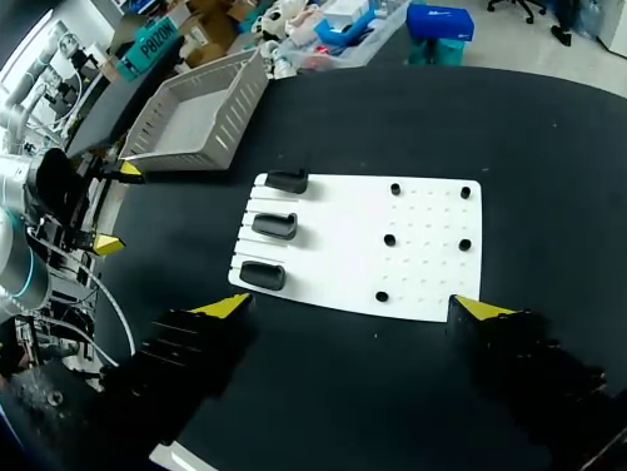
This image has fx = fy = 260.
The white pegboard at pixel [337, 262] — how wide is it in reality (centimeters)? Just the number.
15.8
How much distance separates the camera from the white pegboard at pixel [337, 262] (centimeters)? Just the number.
28.8
